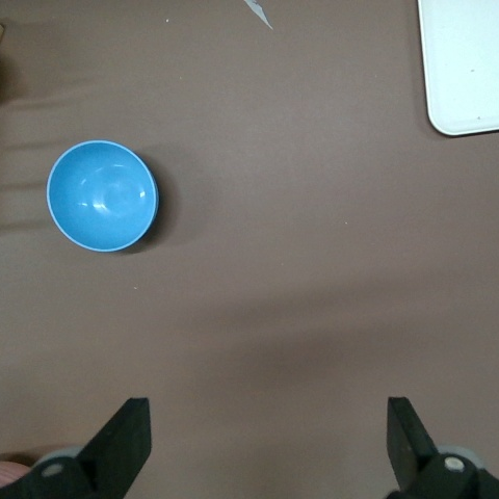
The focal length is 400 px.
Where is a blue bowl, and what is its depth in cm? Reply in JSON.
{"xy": [101, 187], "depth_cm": 52.2}
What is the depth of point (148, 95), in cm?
52.3
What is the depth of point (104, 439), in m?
0.119
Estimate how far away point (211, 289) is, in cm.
55.4
